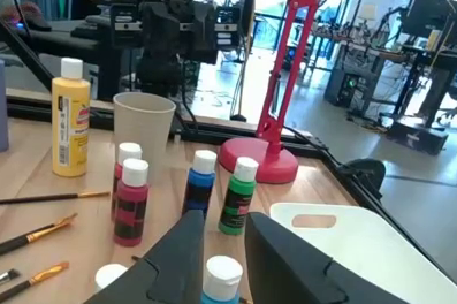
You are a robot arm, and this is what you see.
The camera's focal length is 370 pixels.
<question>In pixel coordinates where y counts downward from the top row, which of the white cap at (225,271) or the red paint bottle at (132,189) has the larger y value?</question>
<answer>the white cap</answer>
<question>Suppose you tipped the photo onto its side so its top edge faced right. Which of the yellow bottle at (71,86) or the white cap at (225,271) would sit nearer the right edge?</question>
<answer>the yellow bottle</answer>
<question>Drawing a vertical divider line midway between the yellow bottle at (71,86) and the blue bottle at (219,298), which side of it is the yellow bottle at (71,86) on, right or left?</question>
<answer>left</answer>
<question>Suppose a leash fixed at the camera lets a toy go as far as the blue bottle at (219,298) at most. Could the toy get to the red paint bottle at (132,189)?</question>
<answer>no</answer>
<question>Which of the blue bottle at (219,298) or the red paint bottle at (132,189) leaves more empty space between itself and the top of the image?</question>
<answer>the blue bottle</answer>
